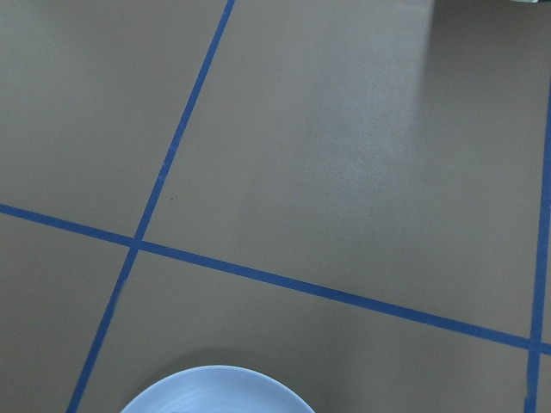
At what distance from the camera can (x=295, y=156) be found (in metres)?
0.447

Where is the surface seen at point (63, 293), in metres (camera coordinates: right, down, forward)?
(-0.224, 0.093, 0.418)

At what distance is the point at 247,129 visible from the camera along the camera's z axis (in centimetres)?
46.3

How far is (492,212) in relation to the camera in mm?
409

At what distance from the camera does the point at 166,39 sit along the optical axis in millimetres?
515

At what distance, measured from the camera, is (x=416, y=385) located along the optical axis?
0.364 m

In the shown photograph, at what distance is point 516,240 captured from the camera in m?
0.398

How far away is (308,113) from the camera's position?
46.3 centimetres

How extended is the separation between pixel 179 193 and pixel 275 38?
0.231m

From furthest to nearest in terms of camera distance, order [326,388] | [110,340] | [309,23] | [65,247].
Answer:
[309,23], [65,247], [110,340], [326,388]

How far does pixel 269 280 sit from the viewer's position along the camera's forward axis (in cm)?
40.6

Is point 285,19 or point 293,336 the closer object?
point 293,336

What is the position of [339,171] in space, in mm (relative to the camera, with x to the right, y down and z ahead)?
(69, -37, 437)

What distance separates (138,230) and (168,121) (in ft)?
0.443

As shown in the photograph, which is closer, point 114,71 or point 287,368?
point 287,368

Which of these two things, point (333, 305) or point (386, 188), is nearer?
point (333, 305)

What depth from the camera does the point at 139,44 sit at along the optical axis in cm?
51.6

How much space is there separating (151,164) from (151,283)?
0.136 metres

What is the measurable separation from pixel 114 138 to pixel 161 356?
10.04 inches

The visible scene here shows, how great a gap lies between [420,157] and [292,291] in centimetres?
20.0

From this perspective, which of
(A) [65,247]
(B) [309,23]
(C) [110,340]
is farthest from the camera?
(B) [309,23]

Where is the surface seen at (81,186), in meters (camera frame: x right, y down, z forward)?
(-0.224, -0.022, 0.457)

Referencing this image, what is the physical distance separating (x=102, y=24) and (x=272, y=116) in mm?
274
